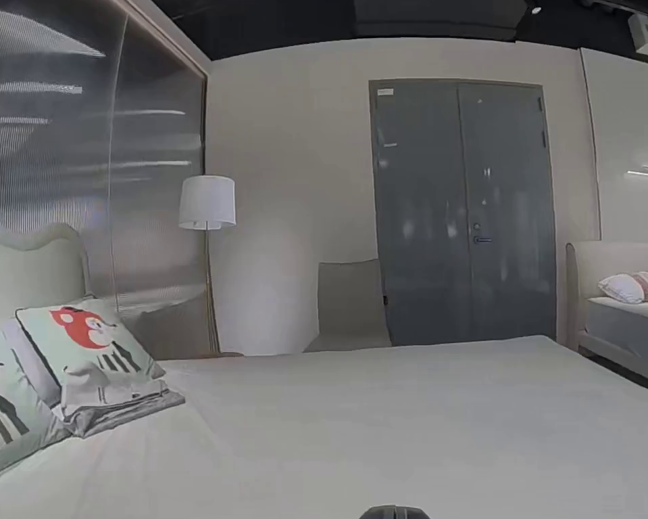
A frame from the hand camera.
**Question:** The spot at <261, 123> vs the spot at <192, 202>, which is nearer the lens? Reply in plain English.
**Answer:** The spot at <192, 202> sits closer.

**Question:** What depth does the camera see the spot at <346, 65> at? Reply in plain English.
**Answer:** Roughly 3.03 m.

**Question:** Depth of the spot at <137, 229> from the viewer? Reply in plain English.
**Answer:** Estimated at 2.23 m.

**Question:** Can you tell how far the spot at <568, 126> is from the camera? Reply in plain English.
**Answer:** 2.73 m, roughly.

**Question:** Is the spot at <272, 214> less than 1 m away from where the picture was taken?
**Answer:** no

